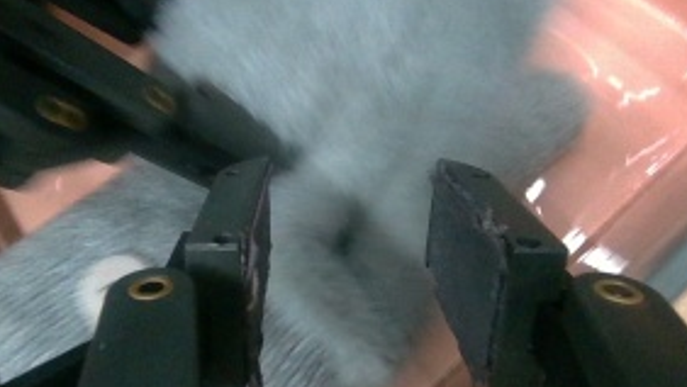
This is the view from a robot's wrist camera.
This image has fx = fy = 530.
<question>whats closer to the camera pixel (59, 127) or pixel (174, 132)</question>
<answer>Pixel (59, 127)</answer>
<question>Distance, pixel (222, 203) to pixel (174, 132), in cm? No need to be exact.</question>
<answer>4 centimeters</answer>
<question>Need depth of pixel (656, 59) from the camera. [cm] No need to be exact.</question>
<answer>19 centimeters</answer>
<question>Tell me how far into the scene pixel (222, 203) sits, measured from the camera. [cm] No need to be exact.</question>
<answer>8 centimeters</answer>
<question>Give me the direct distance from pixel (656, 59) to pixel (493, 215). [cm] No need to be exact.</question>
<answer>14 centimeters</answer>
